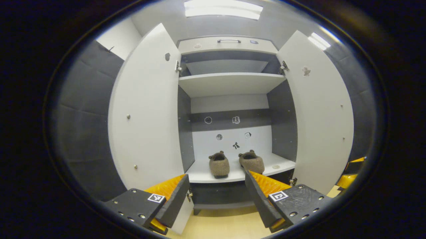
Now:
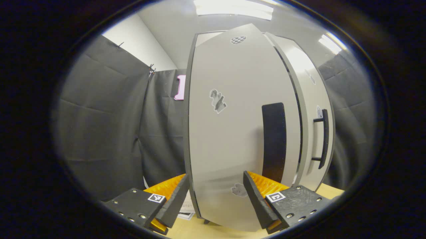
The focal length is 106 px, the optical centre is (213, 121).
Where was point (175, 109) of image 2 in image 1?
hidden
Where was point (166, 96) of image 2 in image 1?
hidden
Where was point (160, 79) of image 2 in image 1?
hidden
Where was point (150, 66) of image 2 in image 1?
hidden
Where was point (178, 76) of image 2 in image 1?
hidden
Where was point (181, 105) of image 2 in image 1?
hidden
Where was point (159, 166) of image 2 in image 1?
hidden
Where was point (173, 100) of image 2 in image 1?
hidden
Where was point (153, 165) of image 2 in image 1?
hidden
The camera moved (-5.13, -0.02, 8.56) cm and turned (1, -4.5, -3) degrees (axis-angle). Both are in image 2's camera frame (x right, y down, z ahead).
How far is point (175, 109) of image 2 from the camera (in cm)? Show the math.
Match in image 1: hidden, so can't triangulate
Depth ≈ 87.7 cm
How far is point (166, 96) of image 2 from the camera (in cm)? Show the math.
Match in image 1: hidden, so can't triangulate
Depth ≈ 89.3 cm
